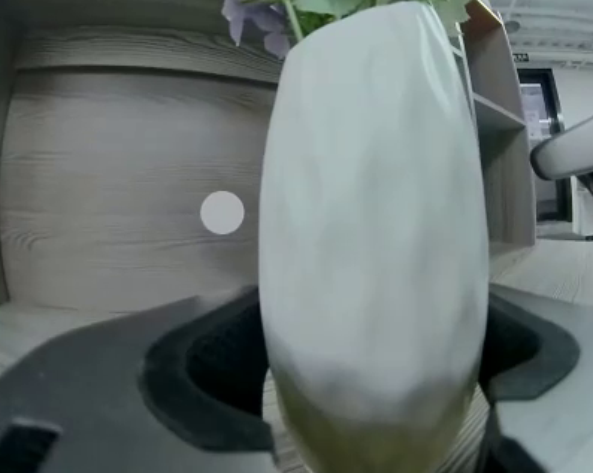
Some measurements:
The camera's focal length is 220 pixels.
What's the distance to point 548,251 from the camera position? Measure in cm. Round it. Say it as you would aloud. twenty-seven centimetres
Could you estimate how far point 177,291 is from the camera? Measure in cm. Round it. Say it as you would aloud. twenty-eight centimetres
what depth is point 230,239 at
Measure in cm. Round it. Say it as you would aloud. twenty-eight centimetres
